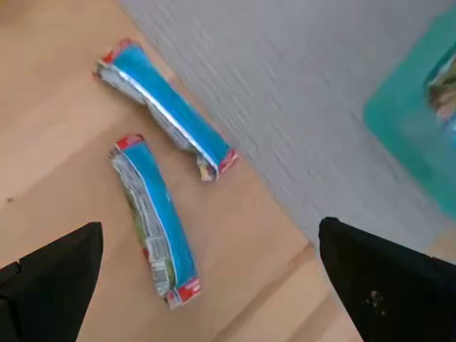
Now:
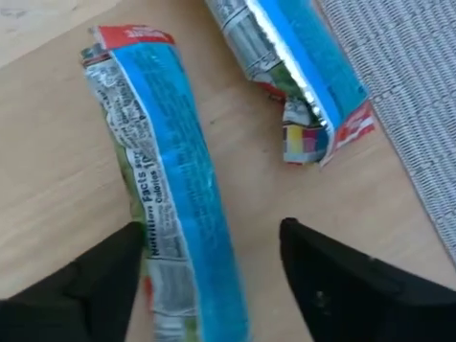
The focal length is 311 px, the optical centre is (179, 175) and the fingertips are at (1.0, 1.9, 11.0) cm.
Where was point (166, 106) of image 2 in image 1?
[147, 169]
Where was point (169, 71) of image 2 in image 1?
[145, 155]
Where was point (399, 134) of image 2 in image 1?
[250, 158]
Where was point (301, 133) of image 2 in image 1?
[205, 168]
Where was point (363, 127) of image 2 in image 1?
[233, 159]
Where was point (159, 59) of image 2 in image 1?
[140, 149]
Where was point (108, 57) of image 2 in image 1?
[120, 153]
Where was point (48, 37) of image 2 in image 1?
[80, 147]
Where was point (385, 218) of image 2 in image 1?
[252, 198]
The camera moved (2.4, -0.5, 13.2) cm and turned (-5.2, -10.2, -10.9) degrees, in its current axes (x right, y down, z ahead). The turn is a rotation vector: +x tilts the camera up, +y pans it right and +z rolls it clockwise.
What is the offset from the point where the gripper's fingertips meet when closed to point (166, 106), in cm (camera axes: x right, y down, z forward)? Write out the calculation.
Same point in image 1: (147, 169)
Lens distortion: small
With the camera's turn undone = (147, 169) rotated by (5.2, 10.2, 10.9) degrees = (207, 140)
Parallax in x = 207 − 166 = 41 px
Pixels from centre = 207 − 179 = 28 px
Depth = (focal length × move right − pixels from centre × move ahead) / parallax = (311 × 2.4 − 28 × 13.2) / 41 = (746.4 − 369.6) / 41 = 376.8 / 41 = 9.2 cm
Right of the camera = (x − centre x) × depth / focal length = (166 − 179) × 9.2 / 311 = -0.4 cm
Down from the camera = (y − centre y) × depth / focal length = (106 − 175) × 9.2 / 311 = -2.0 cm
From the fingertips = (right, down, depth) − fingertips = (-0.4, -2.0, 9.2) − (1.0, 1.9, 11.0) = (-1.4, -3.9, -1.8) cm
Would closing now pinch that exact spot? no
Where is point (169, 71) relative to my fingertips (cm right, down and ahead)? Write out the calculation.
Same point in image 1: (145, 155)
Lens distortion: small
With the camera's turn undone = (145, 155) rotated by (5.2, 10.2, 10.9) degrees = (207, 126)
Parallax in y = 126 − 71 = 55 px
Pixels from centre = 126 − 175 = -49 px
Depth = (focal length × move down − pixels from centre × move ahead) / parallax = (311 × (-0.5) − (-49) × 13.2) / 55 = (-155.5 − (-646.8)) / 55 = 491.3 / 55 = 8.9 cm
Right of the camera = (x − centre x) × depth / focal length = (169 − 179) × 8.9 / 311 = -0.3 cm
Down from the camera = (y − centre y) × depth / focal length = (71 − 175) × 8.9 / 311 = -3.0 cm
From the fingertips = (right, down, depth) − fingertips = (-0.3, -3.0, 8.9) − (1.0, 1.9, 11.0) = (-1.3, -4.9, -2.1) cm
Would closing now pinch that exact spot? no
